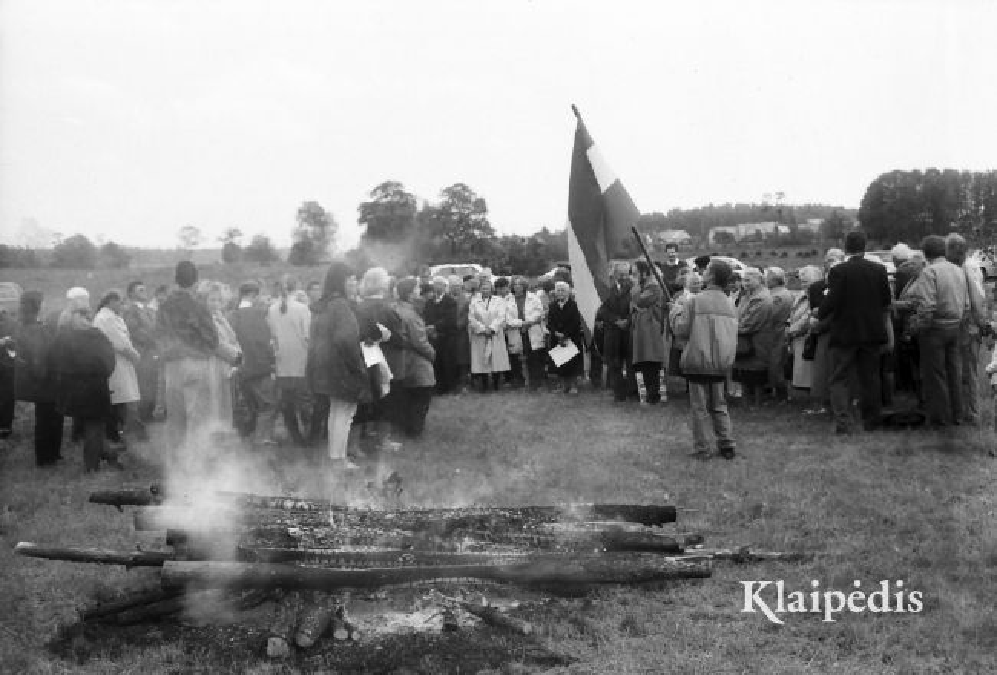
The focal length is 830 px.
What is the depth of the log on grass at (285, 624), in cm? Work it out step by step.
Opposite edges: (288, 591), (277, 658)
Physical size ≈ 39.9 cm
Size in pixels = √((288 - 277)² + (658 - 591)²) = 68 px
Depth = focal length · physical size / size in pixels = 830 · 39.9 / 68 = 487.0 cm
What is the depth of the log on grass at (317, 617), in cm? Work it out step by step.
Opposite edges: (325, 592), (304, 649)
Physical size ≈ 34.7 cm
Size in pixels = √((325 - 304)² + (649 - 592)²) = 61 px
Depth = focal length · physical size / size in pixels = 830 · 34.7 / 61 = 472.1 cm
